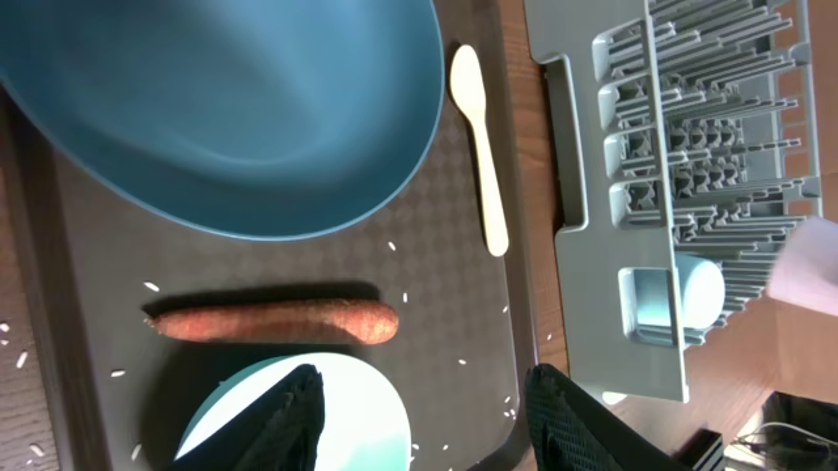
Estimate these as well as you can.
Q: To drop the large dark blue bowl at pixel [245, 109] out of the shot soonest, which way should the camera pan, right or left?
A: right
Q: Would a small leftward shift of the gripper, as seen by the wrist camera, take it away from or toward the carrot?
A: toward
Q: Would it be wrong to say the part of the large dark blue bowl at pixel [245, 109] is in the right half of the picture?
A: yes
